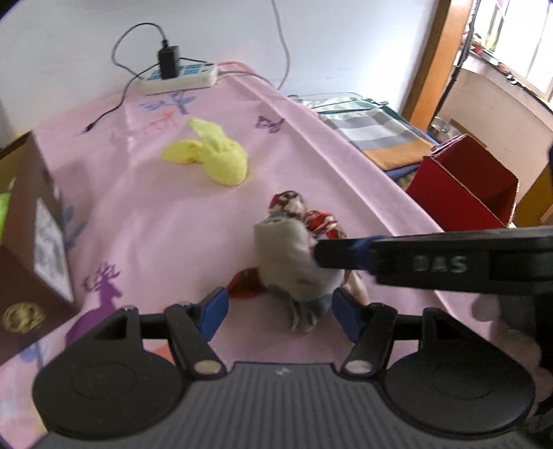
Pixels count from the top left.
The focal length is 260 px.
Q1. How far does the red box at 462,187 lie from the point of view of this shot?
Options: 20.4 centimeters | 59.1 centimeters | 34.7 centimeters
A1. 34.7 centimeters

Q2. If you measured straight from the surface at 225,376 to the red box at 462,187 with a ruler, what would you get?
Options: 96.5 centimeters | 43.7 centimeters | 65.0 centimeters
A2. 43.7 centimeters

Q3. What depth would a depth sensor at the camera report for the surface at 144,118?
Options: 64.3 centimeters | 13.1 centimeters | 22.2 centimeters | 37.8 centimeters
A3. 37.8 centimeters

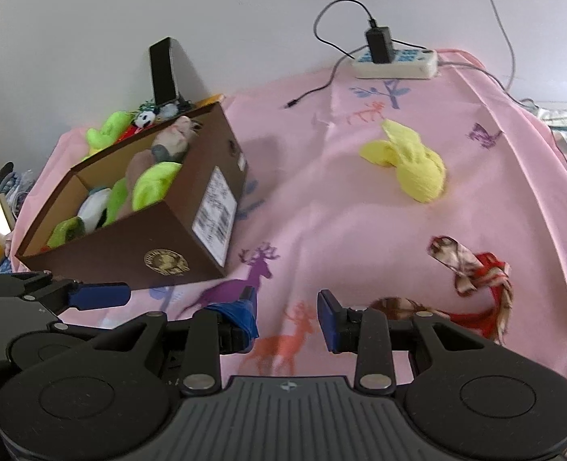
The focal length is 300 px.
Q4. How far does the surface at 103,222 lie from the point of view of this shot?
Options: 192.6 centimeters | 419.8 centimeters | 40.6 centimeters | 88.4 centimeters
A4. 40.6 centimeters

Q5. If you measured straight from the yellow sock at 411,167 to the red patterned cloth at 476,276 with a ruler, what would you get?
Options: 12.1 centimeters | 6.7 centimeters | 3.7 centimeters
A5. 12.1 centimeters

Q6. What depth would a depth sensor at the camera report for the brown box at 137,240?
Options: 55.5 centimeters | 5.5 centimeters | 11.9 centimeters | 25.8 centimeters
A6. 25.8 centimeters

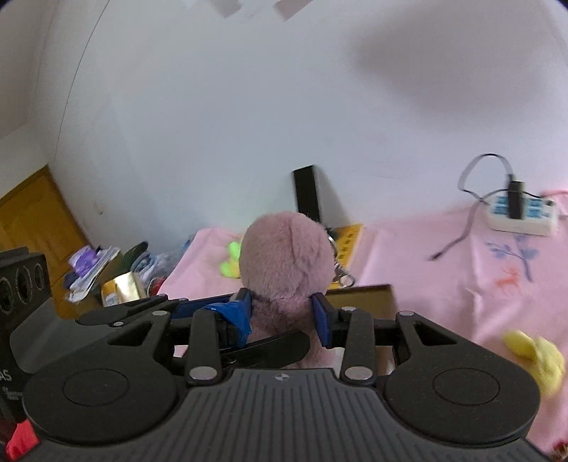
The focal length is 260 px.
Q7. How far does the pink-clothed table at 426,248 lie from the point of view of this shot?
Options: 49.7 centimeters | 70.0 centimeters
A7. 49.7 centimeters

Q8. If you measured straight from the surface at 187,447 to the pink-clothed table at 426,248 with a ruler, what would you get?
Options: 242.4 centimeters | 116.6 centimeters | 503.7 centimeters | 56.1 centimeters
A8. 56.1 centimeters

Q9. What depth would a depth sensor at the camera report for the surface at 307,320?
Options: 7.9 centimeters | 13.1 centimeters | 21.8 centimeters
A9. 13.1 centimeters

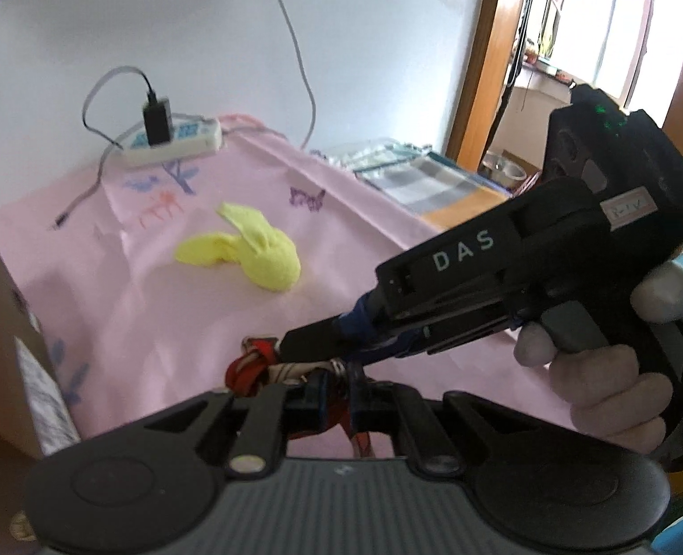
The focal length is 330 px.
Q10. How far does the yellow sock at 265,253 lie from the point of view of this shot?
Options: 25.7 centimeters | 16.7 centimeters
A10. 25.7 centimeters

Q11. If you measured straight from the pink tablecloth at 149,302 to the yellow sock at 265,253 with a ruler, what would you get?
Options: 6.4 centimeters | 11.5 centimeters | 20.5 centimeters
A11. 11.5 centimeters

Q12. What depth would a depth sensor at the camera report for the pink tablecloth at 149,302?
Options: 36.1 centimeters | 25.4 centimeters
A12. 25.4 centimeters

